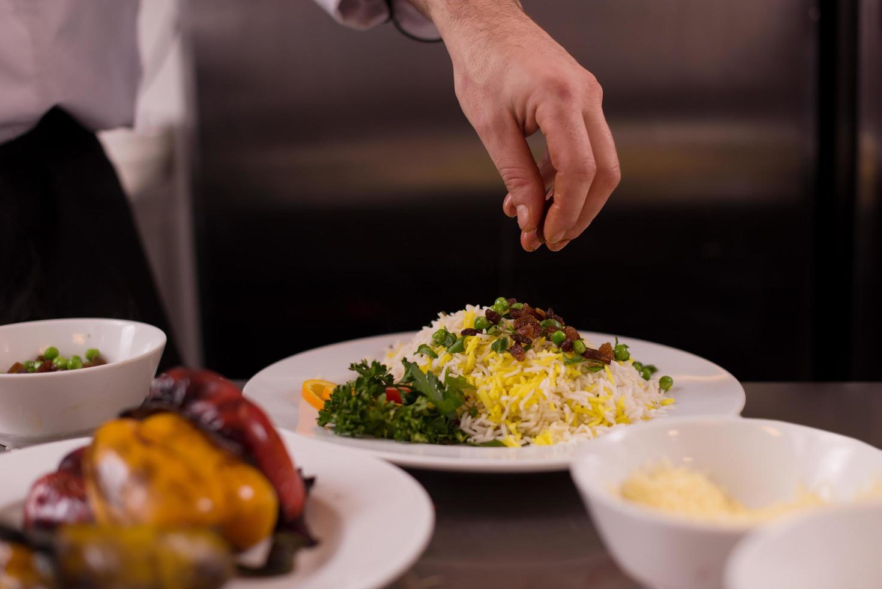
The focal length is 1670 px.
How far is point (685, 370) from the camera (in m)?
0.872
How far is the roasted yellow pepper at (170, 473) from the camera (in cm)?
64.4
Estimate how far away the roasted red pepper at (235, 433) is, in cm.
69.2
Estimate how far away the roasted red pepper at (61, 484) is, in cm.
68.1
